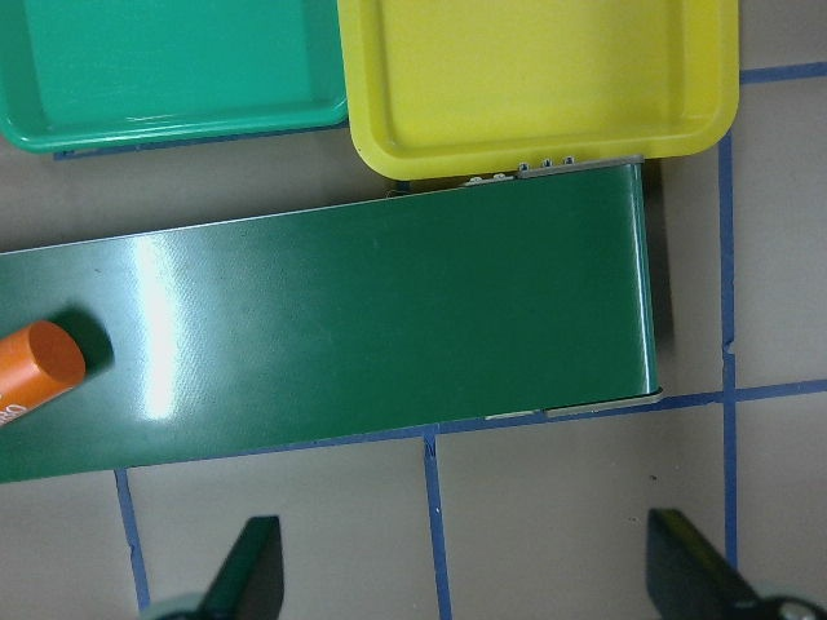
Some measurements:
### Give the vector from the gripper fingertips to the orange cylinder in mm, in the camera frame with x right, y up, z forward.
(-241, 26, 207)

